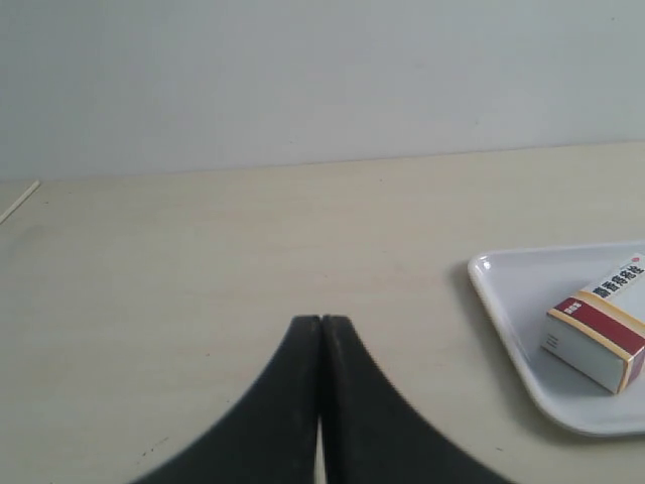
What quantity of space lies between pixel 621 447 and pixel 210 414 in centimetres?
25.7

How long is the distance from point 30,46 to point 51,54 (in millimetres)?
25

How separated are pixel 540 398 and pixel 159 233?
411 mm

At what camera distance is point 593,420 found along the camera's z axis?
31.4 centimetres

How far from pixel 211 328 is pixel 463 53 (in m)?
0.462

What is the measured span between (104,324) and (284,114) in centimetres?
36.0

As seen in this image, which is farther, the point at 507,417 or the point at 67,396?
the point at 67,396

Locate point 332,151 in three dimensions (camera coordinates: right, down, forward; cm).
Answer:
(1.6, -9.6, 70.0)

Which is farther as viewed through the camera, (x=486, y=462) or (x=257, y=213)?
(x=257, y=213)

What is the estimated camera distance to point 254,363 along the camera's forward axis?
37.5 cm

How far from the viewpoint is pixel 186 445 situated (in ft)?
1.047

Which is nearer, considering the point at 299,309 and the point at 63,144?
the point at 299,309

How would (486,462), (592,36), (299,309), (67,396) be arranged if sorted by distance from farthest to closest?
(592,36) → (299,309) → (67,396) → (486,462)

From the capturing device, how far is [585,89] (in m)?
0.667

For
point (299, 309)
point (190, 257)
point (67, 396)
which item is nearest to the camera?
point (67, 396)

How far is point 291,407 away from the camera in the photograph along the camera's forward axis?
0.252ft

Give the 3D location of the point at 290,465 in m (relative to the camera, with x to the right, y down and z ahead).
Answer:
(-0.004, 0.030, 0.061)

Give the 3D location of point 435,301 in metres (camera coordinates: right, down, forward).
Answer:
(0.099, 0.070, 0.425)

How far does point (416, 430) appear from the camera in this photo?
0.072 m

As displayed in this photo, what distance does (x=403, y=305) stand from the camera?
42.3cm

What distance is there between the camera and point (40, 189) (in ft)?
2.240

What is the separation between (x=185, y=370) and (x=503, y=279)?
0.279 meters

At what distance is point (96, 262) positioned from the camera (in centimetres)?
51.2
